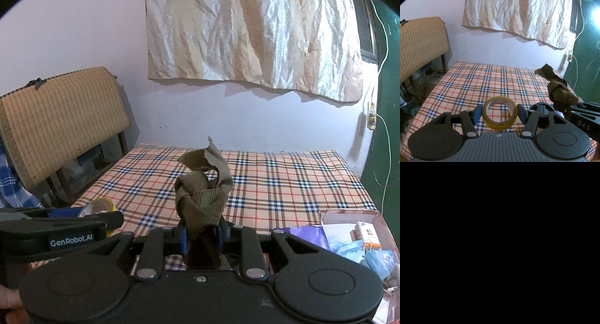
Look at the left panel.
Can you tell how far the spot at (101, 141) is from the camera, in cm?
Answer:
I'd estimate 91.6 centimetres.
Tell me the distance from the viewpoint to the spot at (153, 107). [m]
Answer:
It's about 1.150 metres away.
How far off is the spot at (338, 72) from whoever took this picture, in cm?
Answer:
Estimated at 69.5 centimetres.
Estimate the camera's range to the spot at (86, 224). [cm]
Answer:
The depth is 11.7 centimetres.
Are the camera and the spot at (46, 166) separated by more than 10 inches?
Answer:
Yes
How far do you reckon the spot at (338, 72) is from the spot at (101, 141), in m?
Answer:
Just about 1.379 metres.
